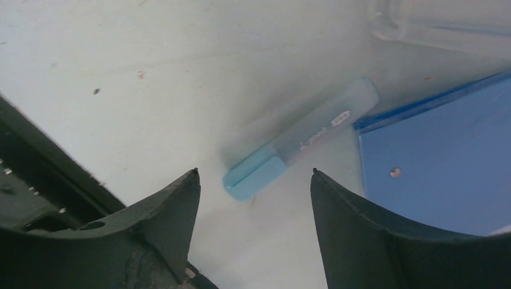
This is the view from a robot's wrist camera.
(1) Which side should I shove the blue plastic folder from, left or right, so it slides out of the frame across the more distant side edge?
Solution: right
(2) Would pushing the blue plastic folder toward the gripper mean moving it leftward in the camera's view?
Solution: yes
